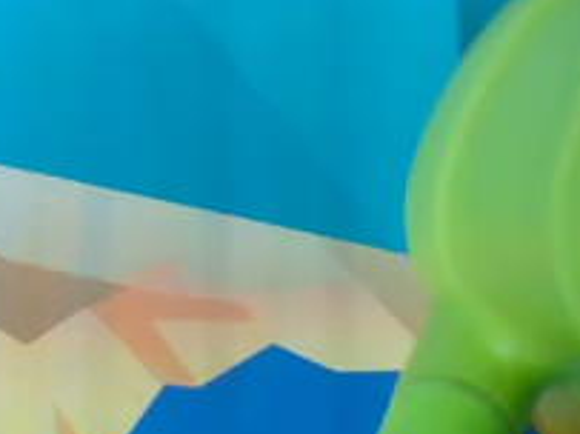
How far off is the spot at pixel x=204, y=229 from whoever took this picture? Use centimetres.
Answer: 43
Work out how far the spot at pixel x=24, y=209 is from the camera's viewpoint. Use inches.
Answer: 17
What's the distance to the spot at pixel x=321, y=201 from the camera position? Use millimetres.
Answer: 434
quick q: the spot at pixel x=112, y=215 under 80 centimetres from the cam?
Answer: Yep.
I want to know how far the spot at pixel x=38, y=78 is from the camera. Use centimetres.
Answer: 42
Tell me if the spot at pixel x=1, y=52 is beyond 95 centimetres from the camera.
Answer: Nope.
